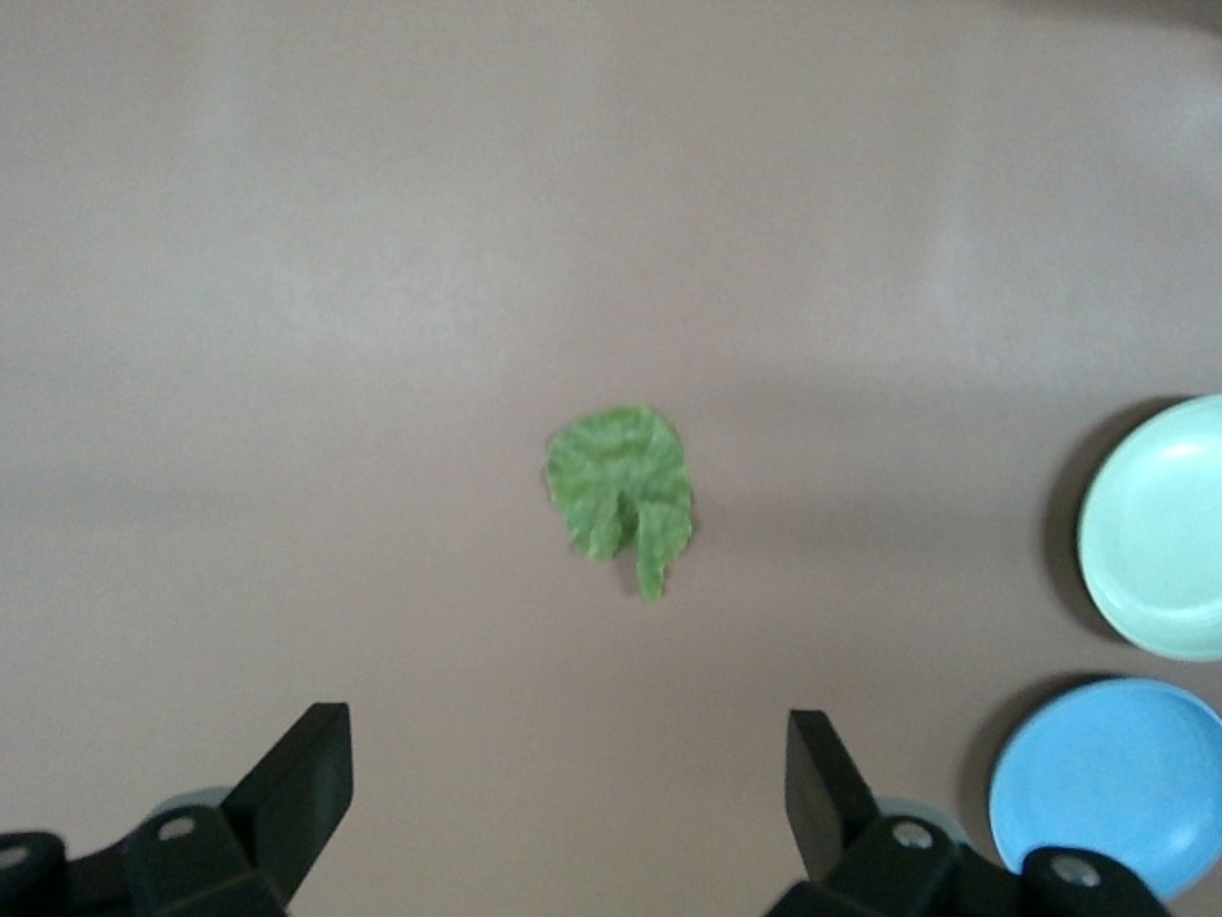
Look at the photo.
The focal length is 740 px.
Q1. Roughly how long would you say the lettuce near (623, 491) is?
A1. 6 inches

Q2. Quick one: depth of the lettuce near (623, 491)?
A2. 21 inches

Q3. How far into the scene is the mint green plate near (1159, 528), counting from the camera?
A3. 22 inches

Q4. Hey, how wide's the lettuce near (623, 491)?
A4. 4 inches

